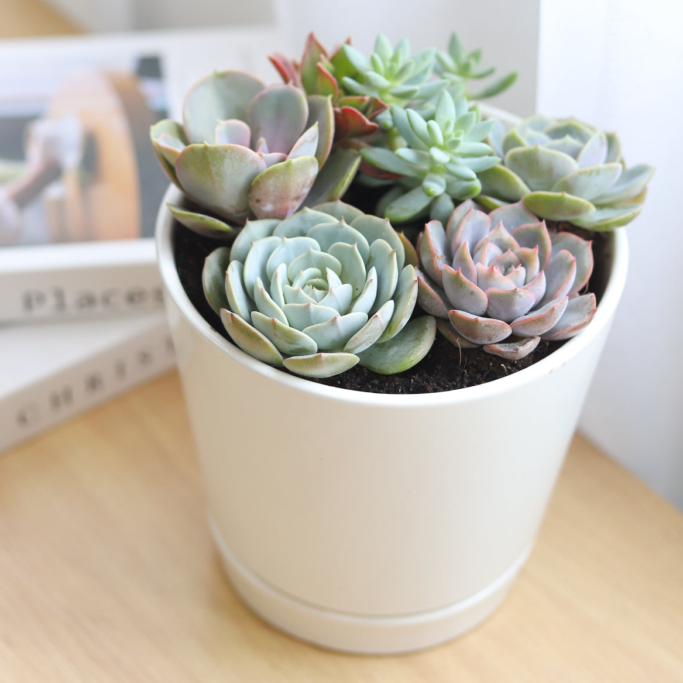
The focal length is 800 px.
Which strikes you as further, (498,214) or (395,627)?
(395,627)

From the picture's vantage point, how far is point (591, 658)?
0.53 metres

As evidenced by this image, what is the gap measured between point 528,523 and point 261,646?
0.20 m

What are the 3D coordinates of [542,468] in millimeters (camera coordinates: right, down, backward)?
(112, 71, -447)

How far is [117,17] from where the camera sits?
1.06 metres

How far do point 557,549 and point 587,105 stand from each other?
0.32 meters

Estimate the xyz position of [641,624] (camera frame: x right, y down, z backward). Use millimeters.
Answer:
(203, 192, -545)

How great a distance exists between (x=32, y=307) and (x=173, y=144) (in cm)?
33

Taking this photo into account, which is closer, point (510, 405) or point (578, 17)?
point (510, 405)

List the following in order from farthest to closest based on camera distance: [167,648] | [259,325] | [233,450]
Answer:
[167,648] → [233,450] → [259,325]

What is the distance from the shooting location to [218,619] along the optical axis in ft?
1.82

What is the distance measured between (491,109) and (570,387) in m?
0.21

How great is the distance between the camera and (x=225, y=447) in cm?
44

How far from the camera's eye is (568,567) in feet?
1.91

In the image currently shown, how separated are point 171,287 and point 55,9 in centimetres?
92

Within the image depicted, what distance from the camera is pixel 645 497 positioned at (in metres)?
0.62

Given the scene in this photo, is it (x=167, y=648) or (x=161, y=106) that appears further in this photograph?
(x=161, y=106)

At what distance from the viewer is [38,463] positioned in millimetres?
656

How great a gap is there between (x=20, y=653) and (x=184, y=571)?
0.12 meters

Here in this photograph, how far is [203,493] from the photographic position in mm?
633

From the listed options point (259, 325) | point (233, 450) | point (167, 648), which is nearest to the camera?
point (259, 325)

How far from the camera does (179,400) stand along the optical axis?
70cm

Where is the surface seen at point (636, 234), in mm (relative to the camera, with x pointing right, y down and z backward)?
(209, -76, -572)
